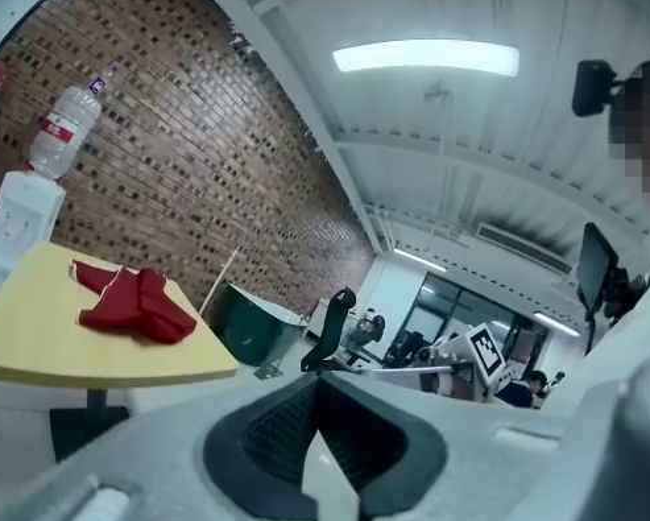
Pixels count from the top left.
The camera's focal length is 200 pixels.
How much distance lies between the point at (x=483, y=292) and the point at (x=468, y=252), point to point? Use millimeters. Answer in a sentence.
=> The point at (x=483, y=292) and the point at (x=468, y=252) are 1375 millimeters apart.
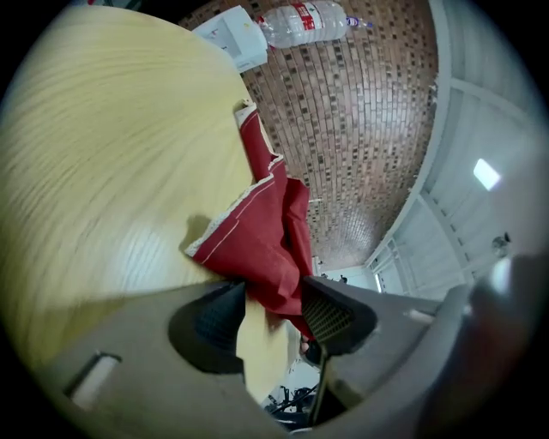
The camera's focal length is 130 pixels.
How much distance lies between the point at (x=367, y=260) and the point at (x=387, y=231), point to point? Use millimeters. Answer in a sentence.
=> The point at (x=367, y=260) and the point at (x=387, y=231) are 1944 millimeters apart.
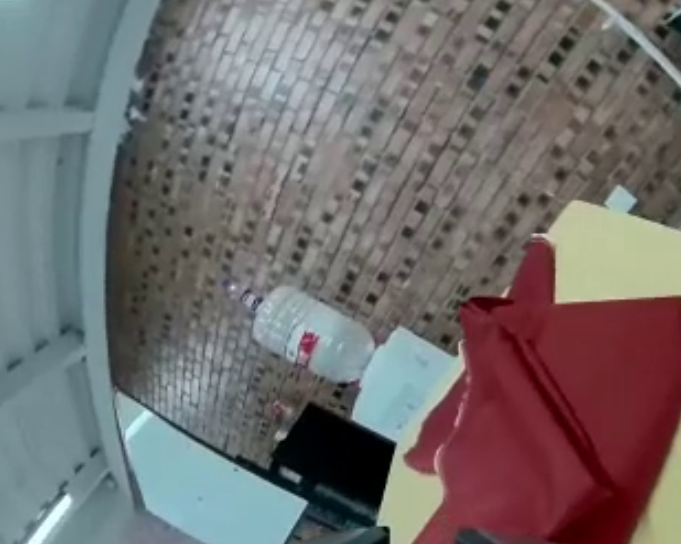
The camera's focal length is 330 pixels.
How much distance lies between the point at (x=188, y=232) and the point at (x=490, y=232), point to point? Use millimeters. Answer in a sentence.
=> The point at (x=188, y=232) and the point at (x=490, y=232) are 1344 millimeters apart.
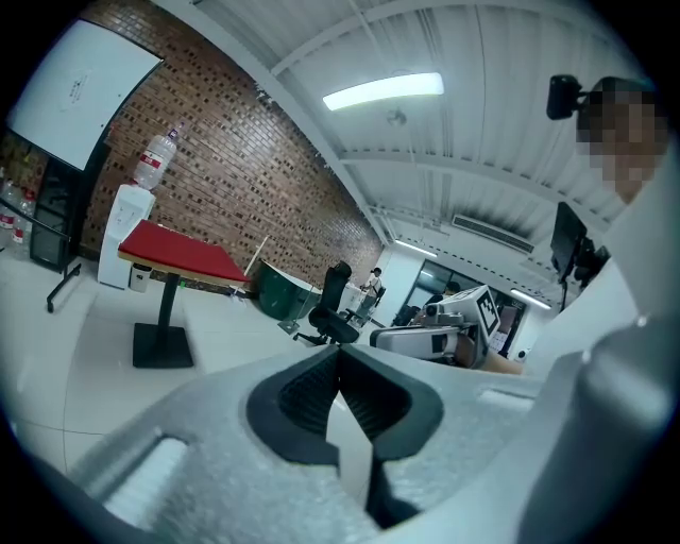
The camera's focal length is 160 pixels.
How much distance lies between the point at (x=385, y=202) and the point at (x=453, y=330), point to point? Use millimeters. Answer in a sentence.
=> The point at (x=385, y=202) and the point at (x=453, y=330) are 3938 millimeters apart.
